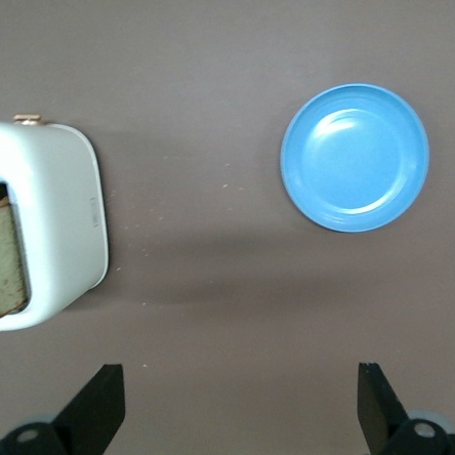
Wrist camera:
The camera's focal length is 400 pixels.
Operator: Which side edge, left or right, would the blue plate at (354, 153) leave the frame through if it took the shortest horizontal path out?
Robot: Right.
Operator: Which side of the frame should the arm head for if it wants to avoid the blue plate at (354, 153): left or right?
Robot: Left.
